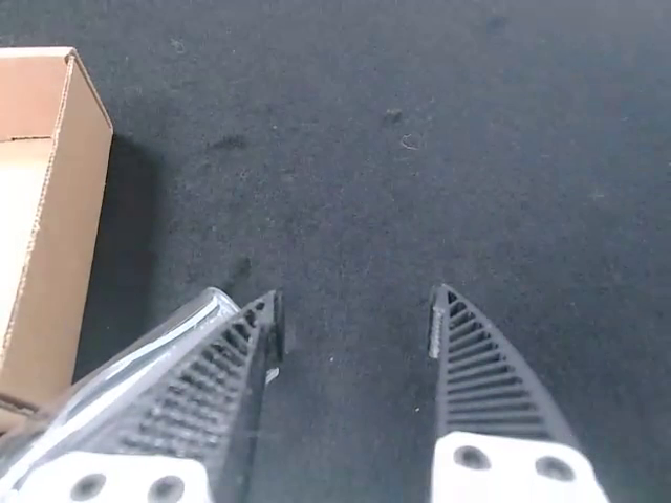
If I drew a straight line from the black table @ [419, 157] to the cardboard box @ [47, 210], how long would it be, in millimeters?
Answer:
168 millimeters
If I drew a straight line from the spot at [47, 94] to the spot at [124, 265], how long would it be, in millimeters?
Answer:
87 millimeters
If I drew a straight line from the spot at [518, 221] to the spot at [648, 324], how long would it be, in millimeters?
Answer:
68 millimeters
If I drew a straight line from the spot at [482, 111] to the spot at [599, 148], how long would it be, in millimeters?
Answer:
62 millimeters
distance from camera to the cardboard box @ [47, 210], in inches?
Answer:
6.8 inches
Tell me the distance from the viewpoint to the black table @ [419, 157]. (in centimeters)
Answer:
24.5 centimeters
